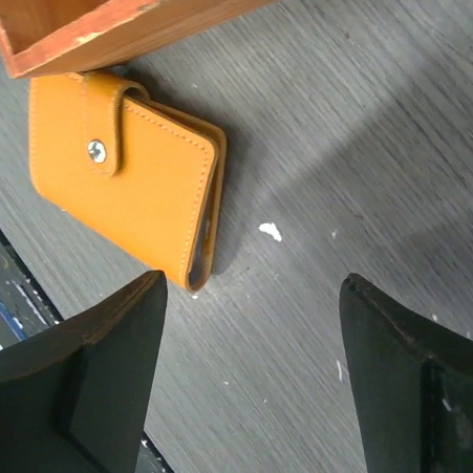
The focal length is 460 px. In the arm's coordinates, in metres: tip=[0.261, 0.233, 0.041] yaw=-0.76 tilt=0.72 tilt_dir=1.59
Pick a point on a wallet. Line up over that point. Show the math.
Wallet: at (123, 179)
Where the gripper would land: (296, 245)
Offset right in the image ≈ -0.070 m
Offset up in the image ≈ 0.020 m
Image right, in the arm's axes = (cos(yaw), sin(yaw)) = (cos(-0.76), sin(-0.76)) = (0.725, -0.689)
Image up, in the arm's axes = (-sin(yaw), cos(yaw)) = (0.689, 0.725)
Move = offset right × image right + offset up × image up = -0.070 × (0.725, -0.689) + 0.020 × (0.689, 0.725) = (-0.037, 0.063) m
New position = tip + move = (0.261, 0.233) + (-0.037, 0.063) = (0.224, 0.296) m
Distance to move = √((-0.037)² + 0.063²) = 0.073 m
Lined up before the move (within 0.02 m)? 0.073 ≥ 0.02, so no
